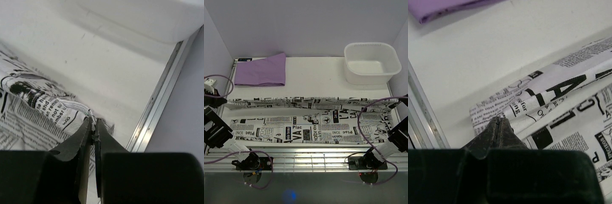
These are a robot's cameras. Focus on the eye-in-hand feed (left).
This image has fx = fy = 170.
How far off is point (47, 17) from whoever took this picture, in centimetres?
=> 37.6 cm.
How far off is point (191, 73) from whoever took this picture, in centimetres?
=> 33.2 cm.
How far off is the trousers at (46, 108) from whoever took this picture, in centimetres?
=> 23.3 cm.
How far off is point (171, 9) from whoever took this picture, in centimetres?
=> 24.6 cm.
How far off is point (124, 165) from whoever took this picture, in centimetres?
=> 3.4 cm.
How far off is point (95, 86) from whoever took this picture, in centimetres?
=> 34.2 cm.
